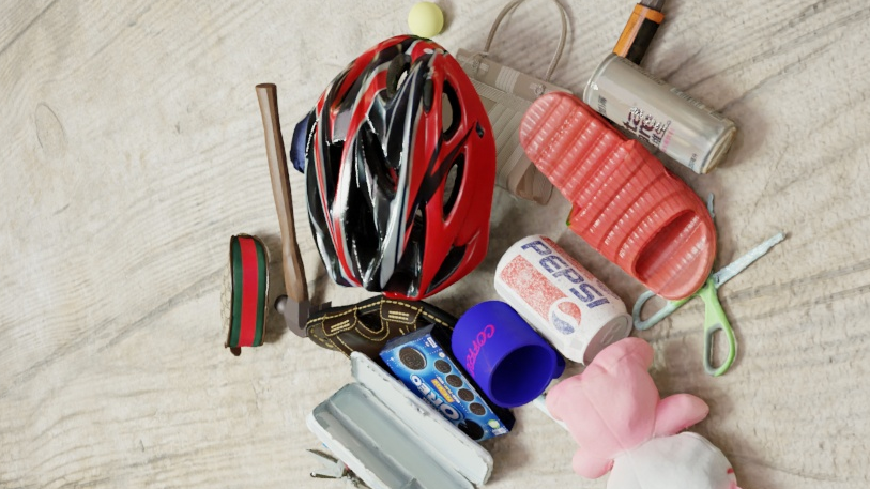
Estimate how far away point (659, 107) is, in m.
0.87
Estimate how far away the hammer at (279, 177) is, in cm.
122.2
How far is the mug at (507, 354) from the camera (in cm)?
101.6
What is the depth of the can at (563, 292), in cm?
99.2
